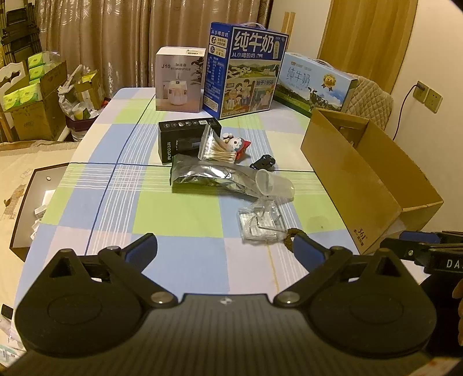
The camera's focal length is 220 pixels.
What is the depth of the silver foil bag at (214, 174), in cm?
40.6
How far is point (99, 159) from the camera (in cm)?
42.7
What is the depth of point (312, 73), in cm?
63.6
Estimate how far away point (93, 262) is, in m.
0.08
